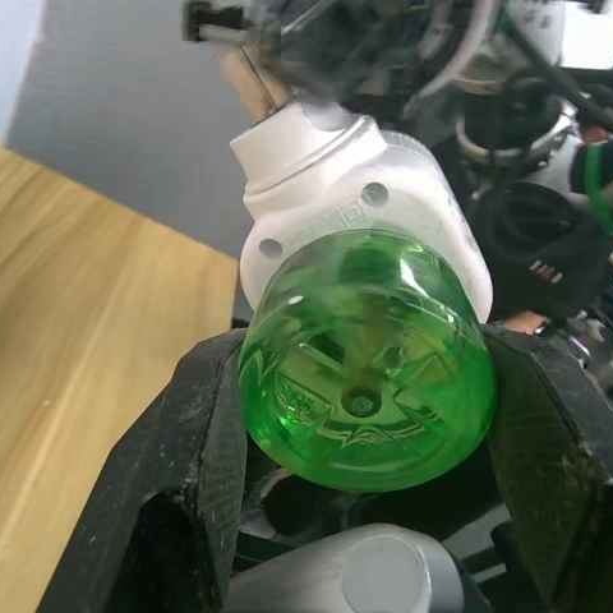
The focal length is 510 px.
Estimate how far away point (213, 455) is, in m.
0.066
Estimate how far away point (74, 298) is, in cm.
35.7
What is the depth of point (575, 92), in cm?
22.6
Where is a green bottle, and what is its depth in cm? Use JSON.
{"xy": [368, 383], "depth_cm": 8.4}
